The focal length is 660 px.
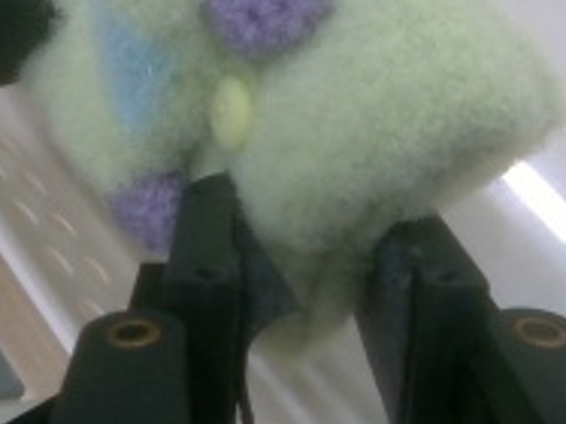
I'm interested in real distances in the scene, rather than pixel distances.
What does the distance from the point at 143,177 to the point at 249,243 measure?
1.9 cm

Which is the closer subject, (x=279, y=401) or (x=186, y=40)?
(x=186, y=40)

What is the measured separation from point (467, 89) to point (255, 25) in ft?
0.09

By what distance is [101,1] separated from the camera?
0.09 metres

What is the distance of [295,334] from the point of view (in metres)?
0.10

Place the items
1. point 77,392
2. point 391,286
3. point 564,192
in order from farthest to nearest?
point 564,192 → point 391,286 → point 77,392

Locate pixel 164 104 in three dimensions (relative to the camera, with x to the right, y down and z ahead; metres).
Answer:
(-0.016, -0.015, 0.089)

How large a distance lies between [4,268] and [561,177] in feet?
0.49

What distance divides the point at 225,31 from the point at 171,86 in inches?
0.41

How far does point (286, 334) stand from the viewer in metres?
0.10

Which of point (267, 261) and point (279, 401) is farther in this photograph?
point (279, 401)

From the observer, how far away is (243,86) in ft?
0.29

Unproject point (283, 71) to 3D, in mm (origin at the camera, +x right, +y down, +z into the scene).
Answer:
(0, -18, 85)

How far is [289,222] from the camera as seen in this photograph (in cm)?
8.6

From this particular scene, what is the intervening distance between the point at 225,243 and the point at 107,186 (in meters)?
0.03

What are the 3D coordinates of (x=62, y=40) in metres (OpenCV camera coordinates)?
(-0.033, -0.026, 0.095)

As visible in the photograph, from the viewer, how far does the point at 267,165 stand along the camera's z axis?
87 mm

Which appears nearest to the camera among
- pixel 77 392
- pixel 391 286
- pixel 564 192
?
pixel 77 392

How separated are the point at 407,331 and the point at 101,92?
0.05 meters

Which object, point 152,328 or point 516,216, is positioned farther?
point 516,216

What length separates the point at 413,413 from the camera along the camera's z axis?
0.08m

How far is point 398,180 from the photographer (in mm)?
80

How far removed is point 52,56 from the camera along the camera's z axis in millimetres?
96
